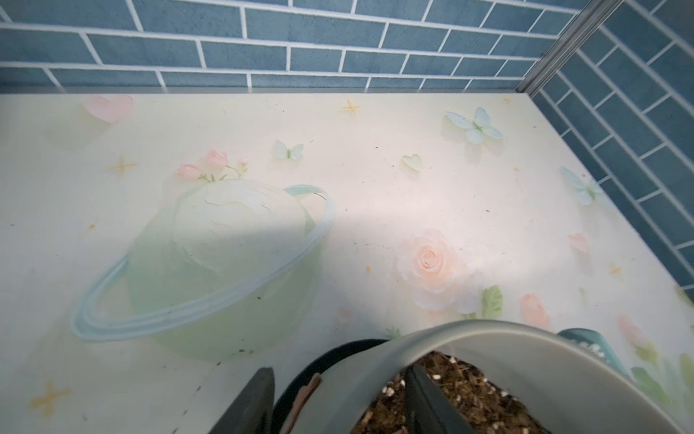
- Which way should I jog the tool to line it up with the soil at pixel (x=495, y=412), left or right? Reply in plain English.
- The side of the gripper that the soil at pixel (x=495, y=412) is on is the right.
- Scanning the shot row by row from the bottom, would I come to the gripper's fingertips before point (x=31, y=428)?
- No.
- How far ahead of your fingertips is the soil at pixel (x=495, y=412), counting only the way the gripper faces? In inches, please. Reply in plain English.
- The approach-axis offset between the TCP and the soil at pixel (x=495, y=412) is 1.3 inches.
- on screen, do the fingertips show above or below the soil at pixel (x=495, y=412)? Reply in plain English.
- In the photo, the fingertips are above the soil at pixel (x=495, y=412).
